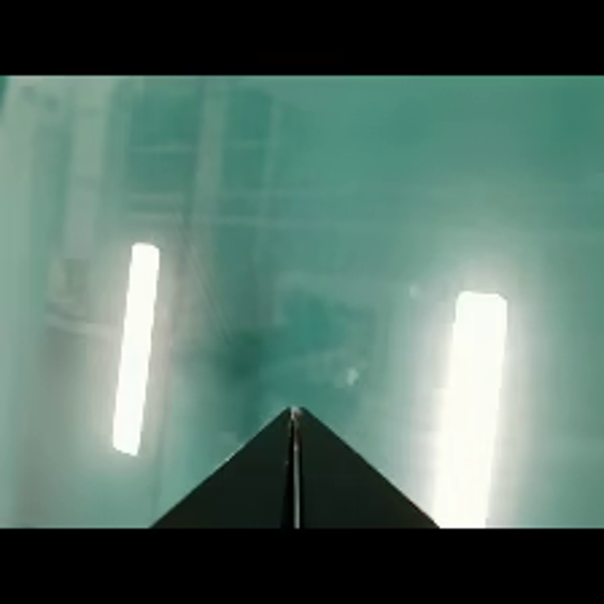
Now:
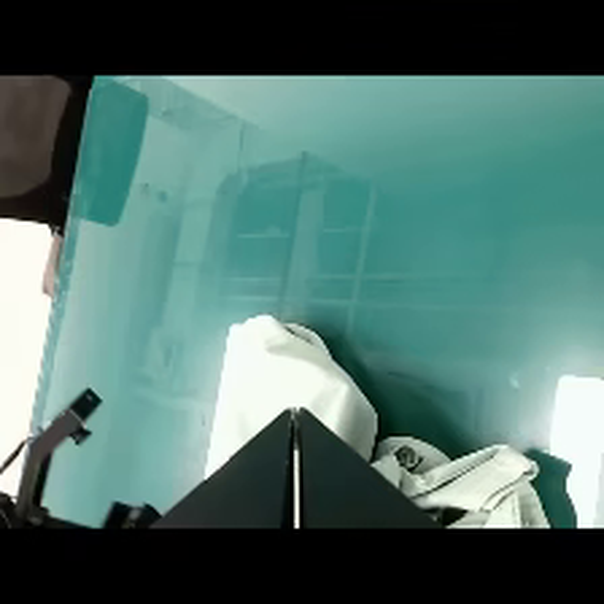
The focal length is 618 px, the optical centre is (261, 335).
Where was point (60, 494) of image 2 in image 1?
out of view
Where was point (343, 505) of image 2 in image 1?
on the gripper
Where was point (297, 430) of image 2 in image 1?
on the gripper
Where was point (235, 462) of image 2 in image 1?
on the gripper
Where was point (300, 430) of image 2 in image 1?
on the gripper
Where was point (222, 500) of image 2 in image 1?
on the gripper
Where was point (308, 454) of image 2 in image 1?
on the gripper
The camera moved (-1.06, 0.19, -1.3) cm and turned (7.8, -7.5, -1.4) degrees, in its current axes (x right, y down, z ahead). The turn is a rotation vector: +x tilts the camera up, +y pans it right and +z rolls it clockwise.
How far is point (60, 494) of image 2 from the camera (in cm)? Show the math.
Match in image 1: out of view, so can't triangulate
Depth ≈ 78.1 cm
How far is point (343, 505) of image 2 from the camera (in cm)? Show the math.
Match in image 1: it moves with the camera, so can't triangulate
Depth ≈ 11.4 cm
